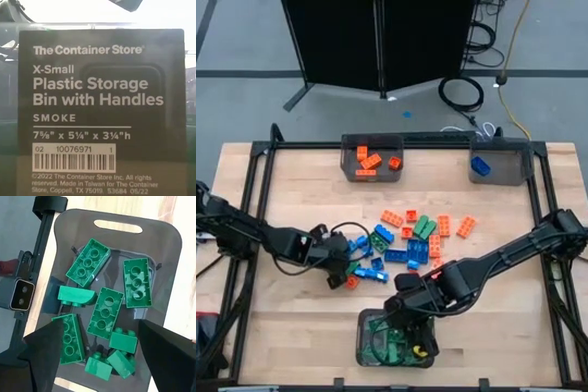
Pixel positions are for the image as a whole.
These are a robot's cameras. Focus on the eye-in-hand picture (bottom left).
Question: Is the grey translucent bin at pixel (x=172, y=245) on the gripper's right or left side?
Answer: Right.

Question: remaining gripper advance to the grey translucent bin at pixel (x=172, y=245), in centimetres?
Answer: 9.6 cm in the pointing direction.

